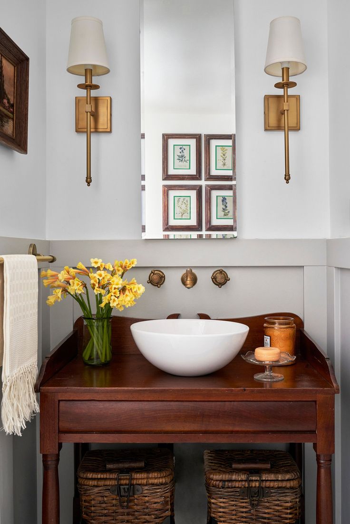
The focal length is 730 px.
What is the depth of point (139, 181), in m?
2.979
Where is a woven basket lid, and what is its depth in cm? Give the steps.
Position in the image: (238, 478)
Edge pixels: (204, 466), (298, 471)
Size in the image = sqrt((298 - 204)^2 + (471 - 466)^2) = 94 px
Real size ≈ 34.1 cm
Depth = focal length * real size / size in the image = 730 * 34.1 / 94 = 264.8 cm
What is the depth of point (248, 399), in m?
2.376
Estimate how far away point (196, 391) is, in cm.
237.4
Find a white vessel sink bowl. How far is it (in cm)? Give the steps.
Position in the image: (189, 344)
Edge pixels: (135, 342), (242, 345)
Size in the image = sqrt((242 - 135)^2 + (345 - 342)^2) = 107 px
Real size ≈ 35.7 cm
Depth = focal length * real size / size in the image = 730 * 35.7 / 107 = 243.6 cm
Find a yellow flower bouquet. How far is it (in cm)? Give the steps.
Position in the image: (104, 300)
Edge pixels: (91, 258), (102, 364)
Size in the image = sqrt((102 - 91)^2 + (364 - 258)^2) = 107 px
Real size ≈ 38.2 cm
Depth = focal length * real size / size in the image = 730 * 38.2 / 107 = 260.6 cm
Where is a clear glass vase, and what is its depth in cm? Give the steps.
Position in the image: (97, 341)
Edge pixels: (96, 365), (97, 318)
Size in the image = sqrt((97 - 96)^2 + (365 - 318)^2) = 47 px
Real size ≈ 17.1 cm
Depth = focal length * real size / size in the image = 730 * 17.1 / 47 = 265.6 cm
